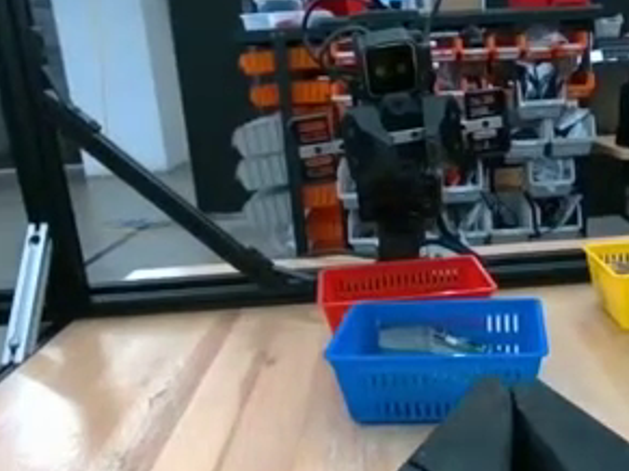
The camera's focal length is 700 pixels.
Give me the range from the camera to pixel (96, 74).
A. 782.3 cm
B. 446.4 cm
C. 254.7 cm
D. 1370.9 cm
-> B
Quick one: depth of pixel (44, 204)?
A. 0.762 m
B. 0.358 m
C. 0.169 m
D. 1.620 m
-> A
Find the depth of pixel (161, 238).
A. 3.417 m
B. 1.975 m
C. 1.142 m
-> A
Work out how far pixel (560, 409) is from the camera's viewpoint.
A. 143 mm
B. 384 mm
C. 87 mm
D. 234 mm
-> C
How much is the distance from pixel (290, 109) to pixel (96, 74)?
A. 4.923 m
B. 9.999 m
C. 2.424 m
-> C
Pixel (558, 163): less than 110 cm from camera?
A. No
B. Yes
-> A
